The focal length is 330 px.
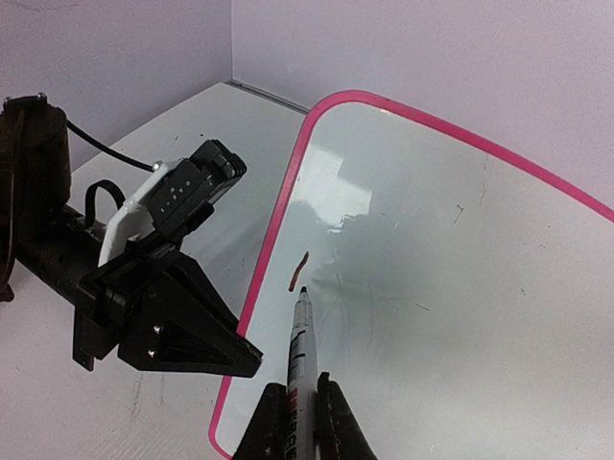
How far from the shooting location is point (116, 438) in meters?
0.239

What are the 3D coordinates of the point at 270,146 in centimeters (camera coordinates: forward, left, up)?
(52.1, 4.8, 13.8)

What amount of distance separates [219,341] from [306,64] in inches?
22.04

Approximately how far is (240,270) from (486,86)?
0.434m

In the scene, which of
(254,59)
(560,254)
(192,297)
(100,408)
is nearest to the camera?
(560,254)

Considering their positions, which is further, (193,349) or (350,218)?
(193,349)

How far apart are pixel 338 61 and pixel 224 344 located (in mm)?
528

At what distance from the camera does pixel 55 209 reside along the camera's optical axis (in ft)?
0.546

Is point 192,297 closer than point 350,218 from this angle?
No

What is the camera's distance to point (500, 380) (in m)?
0.151

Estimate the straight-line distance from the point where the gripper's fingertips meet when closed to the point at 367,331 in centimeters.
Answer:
7.9

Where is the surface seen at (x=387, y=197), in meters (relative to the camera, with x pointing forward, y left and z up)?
(0.147, -0.040, 0.015)

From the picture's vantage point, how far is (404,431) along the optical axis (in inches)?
6.89

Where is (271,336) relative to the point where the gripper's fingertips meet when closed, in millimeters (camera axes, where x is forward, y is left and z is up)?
(88, 18, -9)

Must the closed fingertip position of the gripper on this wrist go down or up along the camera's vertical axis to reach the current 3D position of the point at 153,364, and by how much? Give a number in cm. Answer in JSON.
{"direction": "down", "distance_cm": 3.0}

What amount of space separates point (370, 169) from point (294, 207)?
41 mm

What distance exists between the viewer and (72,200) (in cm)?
41.8

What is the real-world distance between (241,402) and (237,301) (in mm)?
152

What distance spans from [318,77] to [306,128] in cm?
50.0

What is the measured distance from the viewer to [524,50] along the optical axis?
0.334 metres

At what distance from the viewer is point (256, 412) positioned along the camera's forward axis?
0.253ft

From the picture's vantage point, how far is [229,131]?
1.770 feet

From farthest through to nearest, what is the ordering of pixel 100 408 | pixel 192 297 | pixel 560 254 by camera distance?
pixel 100 408 → pixel 192 297 → pixel 560 254

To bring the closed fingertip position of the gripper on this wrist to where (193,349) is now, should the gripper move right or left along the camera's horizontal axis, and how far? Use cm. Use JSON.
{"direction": "left", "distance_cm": 6.8}

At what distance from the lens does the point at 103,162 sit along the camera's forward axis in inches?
18.66

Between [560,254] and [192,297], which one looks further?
[192,297]

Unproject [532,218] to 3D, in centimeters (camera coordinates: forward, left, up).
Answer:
(13.0, -11.0, 0.6)
